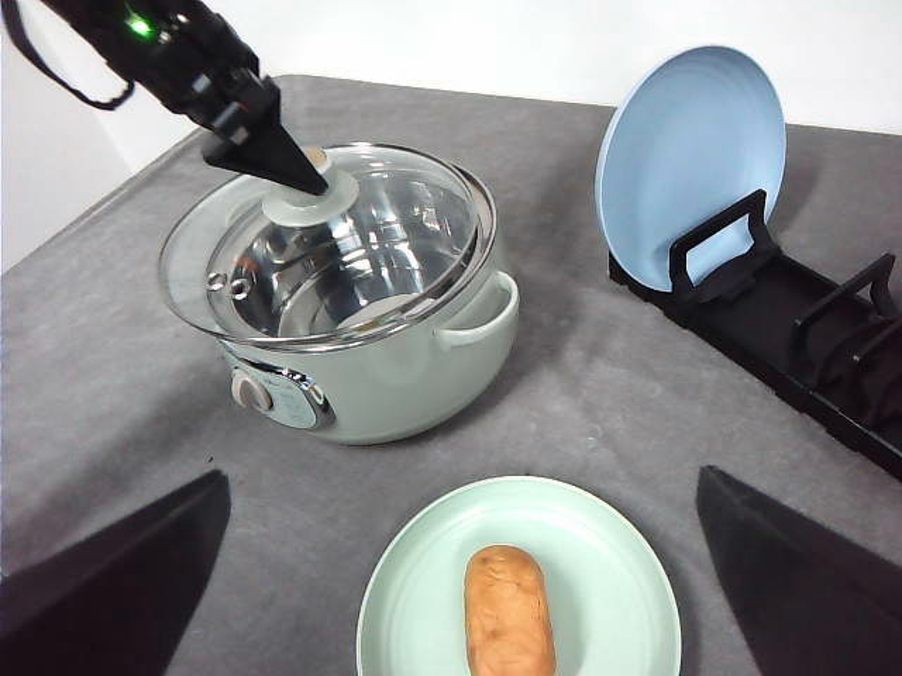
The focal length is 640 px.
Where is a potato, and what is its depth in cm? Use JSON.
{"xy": [508, 610], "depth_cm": 36.8}
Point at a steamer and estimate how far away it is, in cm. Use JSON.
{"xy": [382, 354], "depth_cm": 44.2}
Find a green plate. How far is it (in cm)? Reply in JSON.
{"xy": [592, 565], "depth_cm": 42.9}
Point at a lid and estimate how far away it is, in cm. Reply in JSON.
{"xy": [340, 247], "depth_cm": 60.8}
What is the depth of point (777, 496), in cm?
44.6
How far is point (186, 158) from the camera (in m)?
0.943
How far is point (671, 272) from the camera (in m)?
0.544
